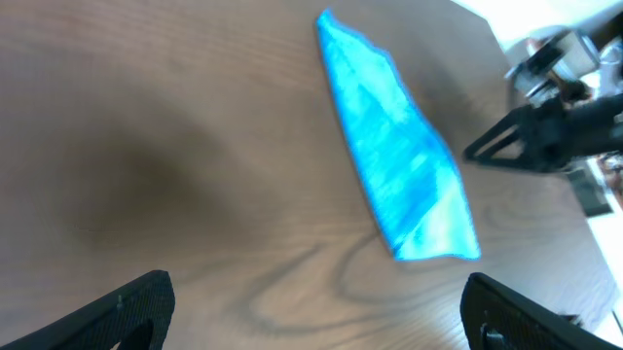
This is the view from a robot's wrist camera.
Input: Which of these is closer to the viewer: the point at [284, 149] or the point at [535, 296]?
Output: The point at [284, 149].
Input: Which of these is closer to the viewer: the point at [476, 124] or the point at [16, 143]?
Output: The point at [16, 143].
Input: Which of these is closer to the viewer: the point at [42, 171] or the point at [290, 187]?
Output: The point at [42, 171].
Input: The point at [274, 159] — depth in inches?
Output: 12.6 in.
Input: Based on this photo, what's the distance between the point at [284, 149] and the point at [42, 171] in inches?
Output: 7.7 in.
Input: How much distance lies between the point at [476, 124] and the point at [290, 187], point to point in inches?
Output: 19.4 in.
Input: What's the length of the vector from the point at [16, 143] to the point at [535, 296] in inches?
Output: 27.4 in.
